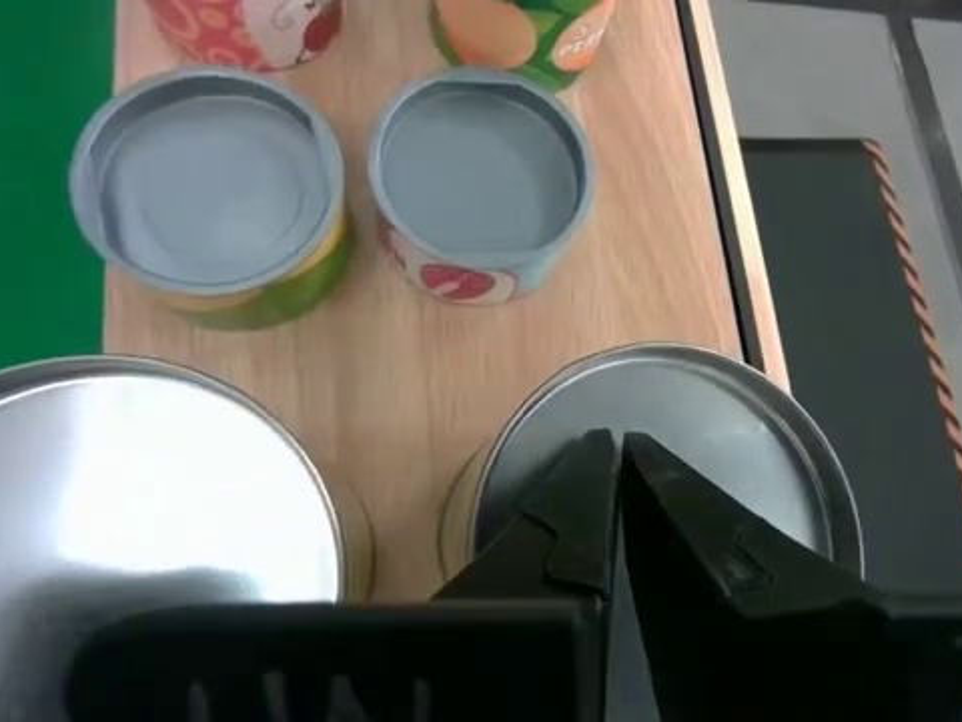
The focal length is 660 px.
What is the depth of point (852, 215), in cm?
136.0
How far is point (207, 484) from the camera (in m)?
0.091
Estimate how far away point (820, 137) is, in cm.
139.5
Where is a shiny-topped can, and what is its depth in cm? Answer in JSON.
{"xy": [127, 492], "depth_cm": 8.8}
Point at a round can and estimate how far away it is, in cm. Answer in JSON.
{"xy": [534, 39], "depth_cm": 20.1}
